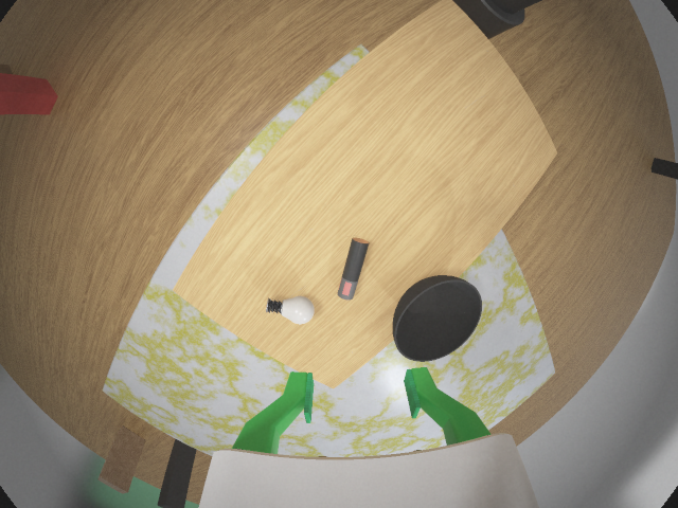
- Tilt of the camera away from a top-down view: 22 degrees
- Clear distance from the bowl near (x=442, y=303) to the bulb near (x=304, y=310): 8 cm
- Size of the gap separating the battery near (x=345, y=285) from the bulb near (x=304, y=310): 3 cm
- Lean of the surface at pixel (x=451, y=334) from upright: 20 degrees
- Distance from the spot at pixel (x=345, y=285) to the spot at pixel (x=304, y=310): 5 cm
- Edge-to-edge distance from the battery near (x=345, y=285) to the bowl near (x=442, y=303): 5 cm
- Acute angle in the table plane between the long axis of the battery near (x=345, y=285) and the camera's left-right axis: 76 degrees
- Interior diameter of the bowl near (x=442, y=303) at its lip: 10 cm
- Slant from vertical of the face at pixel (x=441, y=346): 15 degrees
